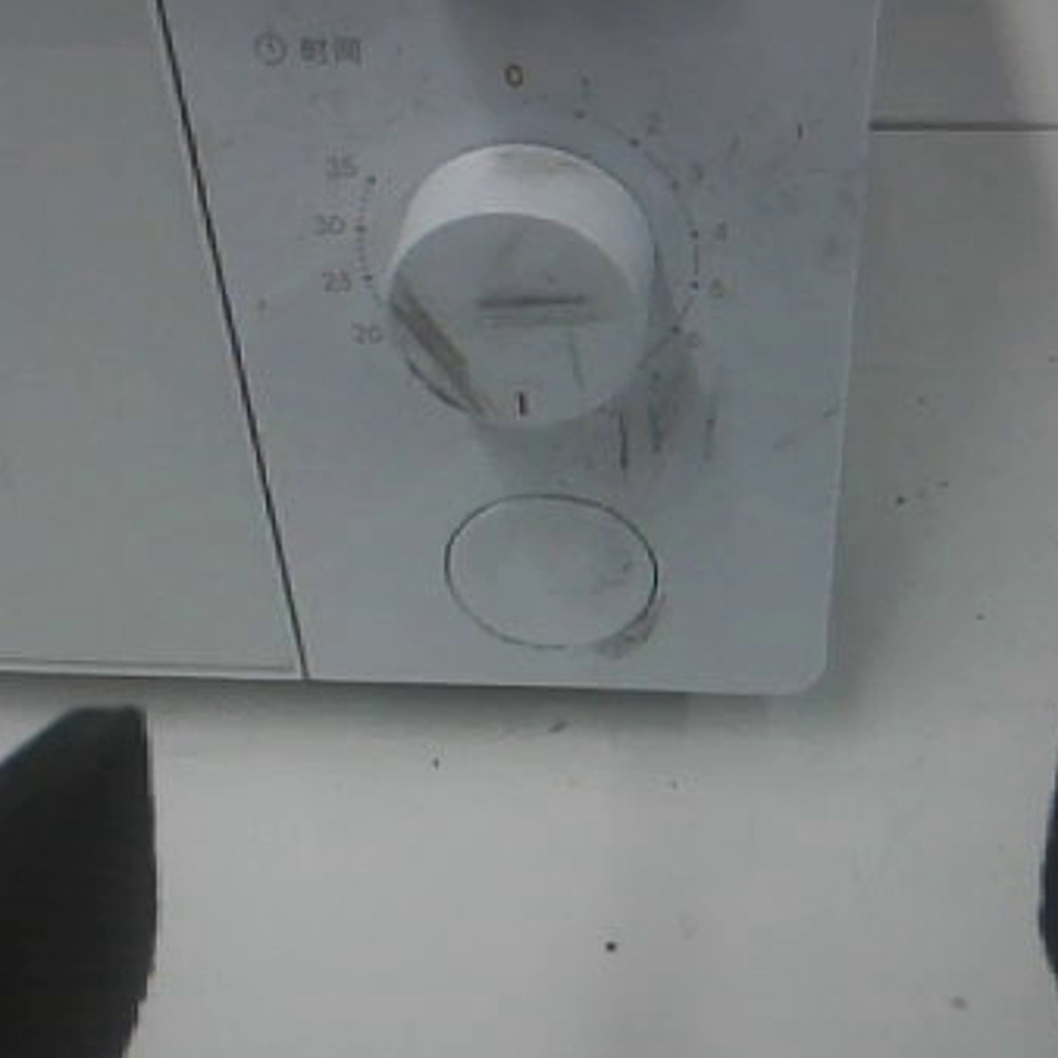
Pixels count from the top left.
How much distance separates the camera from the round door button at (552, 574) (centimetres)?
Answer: 26.2 cm or so.
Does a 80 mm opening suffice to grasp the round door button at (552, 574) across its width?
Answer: yes
